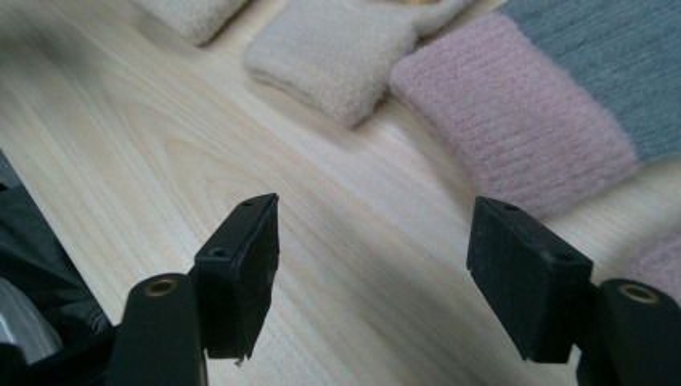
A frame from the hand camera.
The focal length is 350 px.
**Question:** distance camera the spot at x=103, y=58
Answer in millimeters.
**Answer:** 216 mm.

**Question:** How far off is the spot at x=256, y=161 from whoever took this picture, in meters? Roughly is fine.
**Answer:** 0.16 m.

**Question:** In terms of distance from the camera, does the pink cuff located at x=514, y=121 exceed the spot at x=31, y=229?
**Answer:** No.

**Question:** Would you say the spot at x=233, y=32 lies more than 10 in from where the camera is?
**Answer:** No.

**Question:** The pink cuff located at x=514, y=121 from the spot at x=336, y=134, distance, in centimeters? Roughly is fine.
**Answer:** 7 cm.

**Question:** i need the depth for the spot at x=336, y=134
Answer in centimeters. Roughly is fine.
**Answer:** 16 cm.

